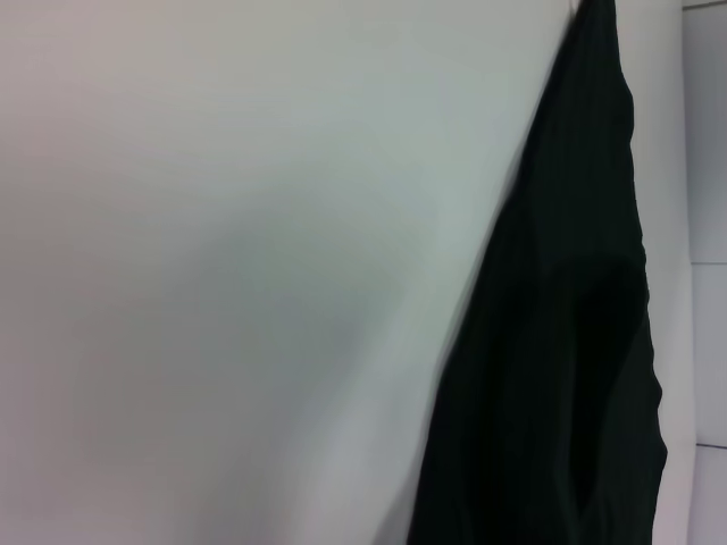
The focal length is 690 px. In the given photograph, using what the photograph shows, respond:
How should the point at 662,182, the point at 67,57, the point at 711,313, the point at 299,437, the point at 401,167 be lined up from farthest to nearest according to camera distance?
the point at 711,313 → the point at 662,182 → the point at 401,167 → the point at 299,437 → the point at 67,57

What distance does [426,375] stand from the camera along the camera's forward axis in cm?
20.7

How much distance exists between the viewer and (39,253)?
95mm

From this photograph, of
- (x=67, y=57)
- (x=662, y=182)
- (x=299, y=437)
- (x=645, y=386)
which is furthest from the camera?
(x=662, y=182)

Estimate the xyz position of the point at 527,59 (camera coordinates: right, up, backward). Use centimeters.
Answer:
(7.2, 9.2, -29.3)

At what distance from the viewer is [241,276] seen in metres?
0.132

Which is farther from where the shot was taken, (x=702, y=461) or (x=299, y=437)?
(x=702, y=461)

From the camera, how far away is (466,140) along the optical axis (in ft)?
0.758

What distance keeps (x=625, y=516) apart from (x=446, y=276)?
13.71 inches

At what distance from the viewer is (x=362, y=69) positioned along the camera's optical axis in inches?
6.66

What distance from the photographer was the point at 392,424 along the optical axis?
188 mm

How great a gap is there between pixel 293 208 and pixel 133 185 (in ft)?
0.143

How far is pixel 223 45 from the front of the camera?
12.6cm

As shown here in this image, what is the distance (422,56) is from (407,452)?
113 millimetres

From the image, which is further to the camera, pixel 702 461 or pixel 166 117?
pixel 702 461

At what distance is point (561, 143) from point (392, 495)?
0.210 meters

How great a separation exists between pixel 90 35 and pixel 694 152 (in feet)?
3.226

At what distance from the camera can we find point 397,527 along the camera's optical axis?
0.633ft

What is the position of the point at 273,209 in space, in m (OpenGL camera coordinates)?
(-0.017, 0.013, -0.138)

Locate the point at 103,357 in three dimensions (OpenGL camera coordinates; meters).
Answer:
(-0.038, -0.012, -0.105)

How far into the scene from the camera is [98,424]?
0.341ft

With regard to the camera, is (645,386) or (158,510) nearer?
(158,510)
